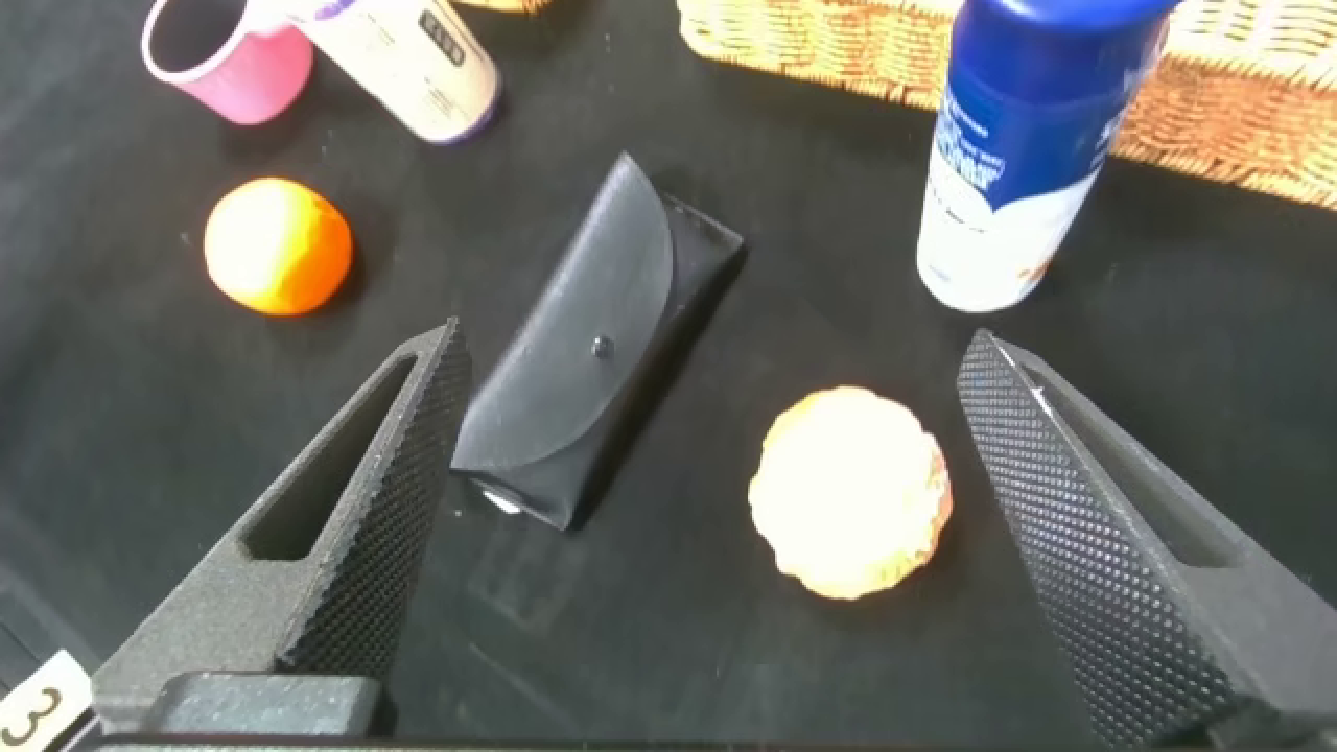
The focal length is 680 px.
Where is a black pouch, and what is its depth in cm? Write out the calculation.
Location: (652, 251)
Edges: (497, 500), (682, 204)
Size in the image = sqrt((682 - 497)^2 + (500 - 204)^2) = 349 px
Physical size: about 17.1 cm
Distance = focal length * physical size / size in the image = 680 * 17.1 / 349 = 33.3 cm
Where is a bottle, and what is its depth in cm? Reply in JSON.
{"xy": [1051, 61], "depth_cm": 14.6}
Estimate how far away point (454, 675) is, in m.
0.317
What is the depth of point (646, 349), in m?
0.311
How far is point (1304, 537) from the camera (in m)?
0.229
